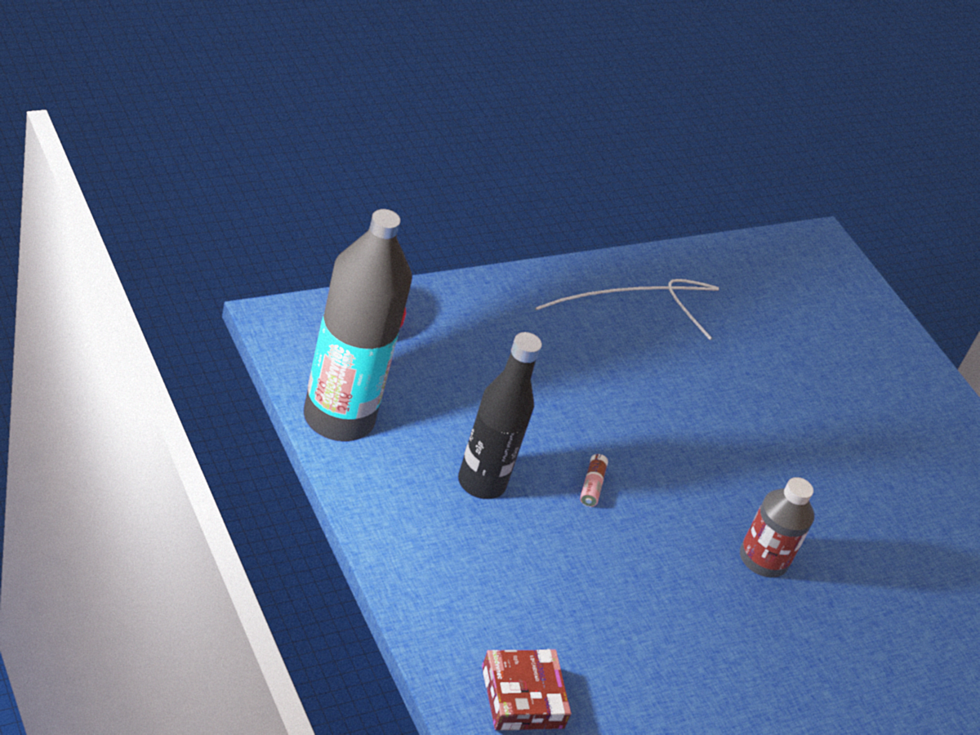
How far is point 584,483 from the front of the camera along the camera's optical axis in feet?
7.000

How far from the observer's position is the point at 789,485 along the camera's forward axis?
2.042m

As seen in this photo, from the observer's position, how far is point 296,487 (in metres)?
2.899

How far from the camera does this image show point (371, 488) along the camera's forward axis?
2.068 meters

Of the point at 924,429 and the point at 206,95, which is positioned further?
the point at 206,95

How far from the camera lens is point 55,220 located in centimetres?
187.1

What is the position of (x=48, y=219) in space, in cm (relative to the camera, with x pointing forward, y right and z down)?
(189.9, -47.0, -15.8)

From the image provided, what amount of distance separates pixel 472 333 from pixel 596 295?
206 mm

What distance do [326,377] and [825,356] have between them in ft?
2.433

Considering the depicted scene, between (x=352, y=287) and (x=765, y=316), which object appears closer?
(x=352, y=287)

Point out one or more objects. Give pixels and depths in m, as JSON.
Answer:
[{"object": "battery", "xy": [594, 480], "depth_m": 2.128}]

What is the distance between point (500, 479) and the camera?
6.812ft

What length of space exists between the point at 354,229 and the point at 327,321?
1397mm

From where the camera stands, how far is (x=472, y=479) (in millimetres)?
2080

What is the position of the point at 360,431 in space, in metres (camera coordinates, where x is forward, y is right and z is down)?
(2.109, -0.153, 0.076)

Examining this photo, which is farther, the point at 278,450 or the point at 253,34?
the point at 253,34

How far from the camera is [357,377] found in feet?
6.679

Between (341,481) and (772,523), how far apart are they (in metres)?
0.500
